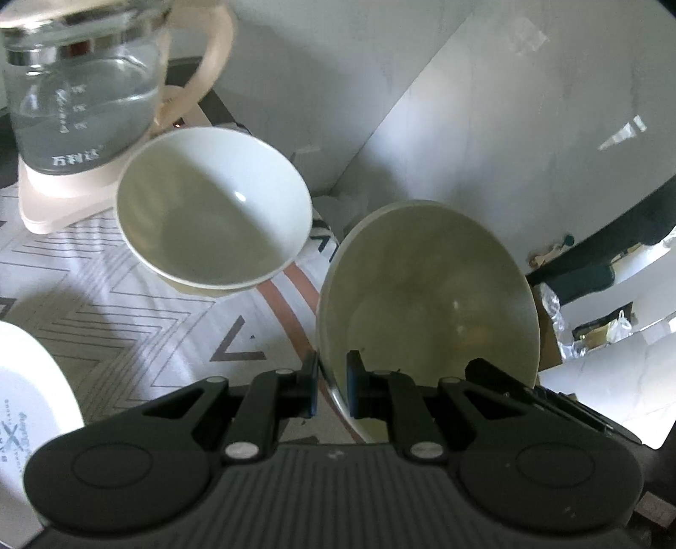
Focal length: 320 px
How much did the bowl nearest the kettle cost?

Can't tell from the photo.

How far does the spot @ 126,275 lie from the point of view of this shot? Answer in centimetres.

22.0

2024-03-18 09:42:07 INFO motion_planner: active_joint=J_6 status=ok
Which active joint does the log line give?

J_6

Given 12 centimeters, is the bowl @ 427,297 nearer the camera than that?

No

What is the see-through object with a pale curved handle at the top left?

It is a glass kettle with a pale handle and base.

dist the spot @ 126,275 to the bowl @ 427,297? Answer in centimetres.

23.6

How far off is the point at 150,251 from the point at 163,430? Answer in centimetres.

20.3

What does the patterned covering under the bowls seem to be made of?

Fabric, by the look of it.

